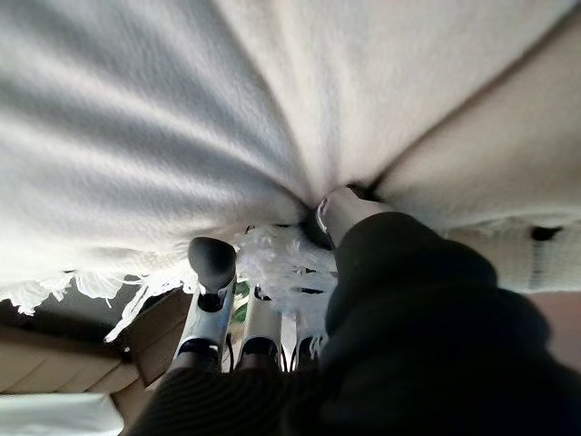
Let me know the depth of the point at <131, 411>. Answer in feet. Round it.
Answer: Roughly 5 feet.
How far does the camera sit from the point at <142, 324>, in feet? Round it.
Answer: Roughly 5 feet.
